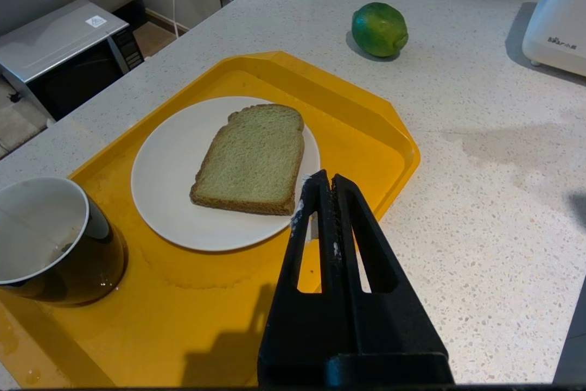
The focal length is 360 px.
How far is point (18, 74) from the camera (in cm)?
129.3
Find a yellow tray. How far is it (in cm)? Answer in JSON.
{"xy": [170, 333], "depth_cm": 30.6}
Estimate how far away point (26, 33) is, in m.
1.417
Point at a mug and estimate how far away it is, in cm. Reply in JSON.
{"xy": [39, 246], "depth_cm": 30.6}
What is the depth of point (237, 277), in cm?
33.2
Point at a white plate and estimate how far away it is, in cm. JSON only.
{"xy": [203, 228], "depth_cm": 34.8}
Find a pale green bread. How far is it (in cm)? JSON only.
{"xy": [249, 167], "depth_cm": 36.3}
